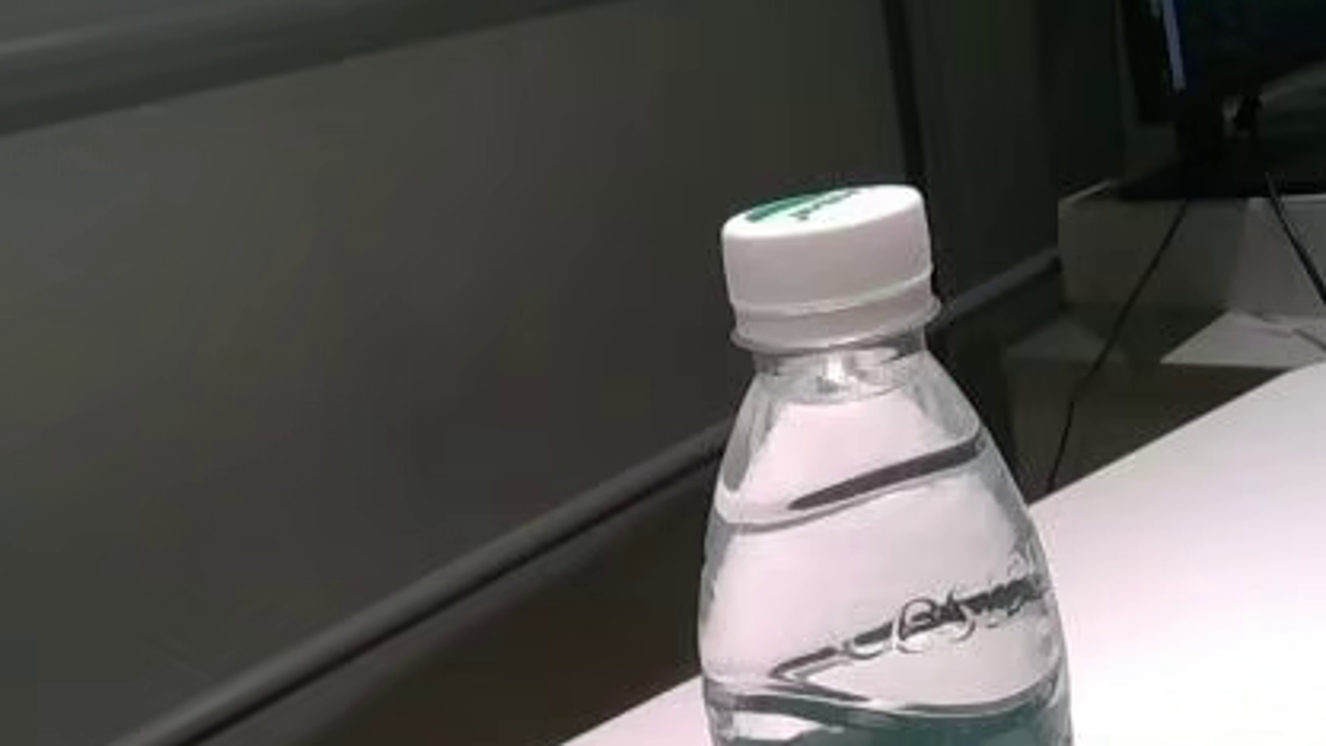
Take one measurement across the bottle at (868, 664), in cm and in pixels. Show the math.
True span ~ 6.0 cm
Endpoints: (707, 693), (1058, 630)
Span in the image = sqrt((1058 - 707)**2 + (693 - 630)**2) = 357 px
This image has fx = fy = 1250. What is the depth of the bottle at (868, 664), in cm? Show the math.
Depth = focal length * true span / span in the image = 1250 * 6.0 / 357 = 21.0 cm
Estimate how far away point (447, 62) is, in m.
0.968
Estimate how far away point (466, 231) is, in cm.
100.7
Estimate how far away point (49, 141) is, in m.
0.800
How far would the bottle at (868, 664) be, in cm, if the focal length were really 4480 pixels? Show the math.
Depth = focal length * true span / span in the image = 4480 * 6.0 / 357 = 75.3 cm
